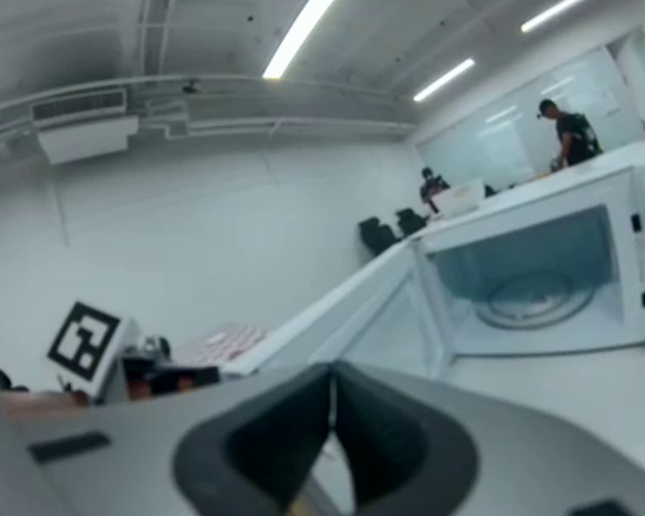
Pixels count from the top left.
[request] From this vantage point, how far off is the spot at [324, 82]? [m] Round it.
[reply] Approximately 3.0 metres.
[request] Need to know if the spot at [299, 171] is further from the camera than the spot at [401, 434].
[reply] Yes.
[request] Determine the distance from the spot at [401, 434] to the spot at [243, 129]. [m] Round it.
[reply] I get 3.5 metres.
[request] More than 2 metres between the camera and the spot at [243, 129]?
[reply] Yes.
